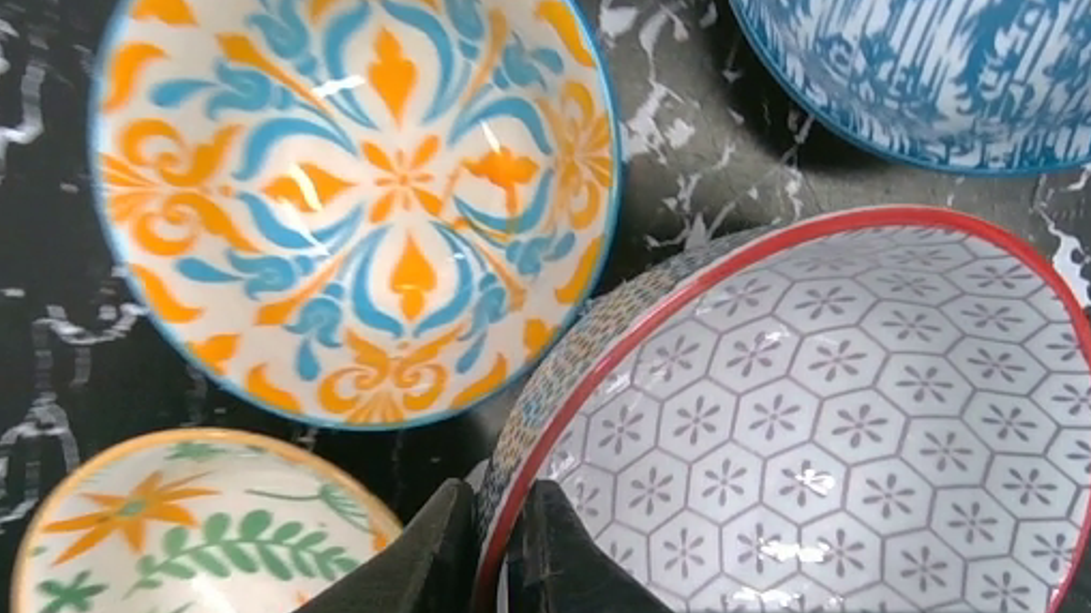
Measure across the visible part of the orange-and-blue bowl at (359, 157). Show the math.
True span ≈ 12.2 cm
Opposite edges: (88, 154), (620, 154)
Apparent span = 620 − 88 = 532 px
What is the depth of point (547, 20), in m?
0.179
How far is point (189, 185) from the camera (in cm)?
21.1
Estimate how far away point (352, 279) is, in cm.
23.5
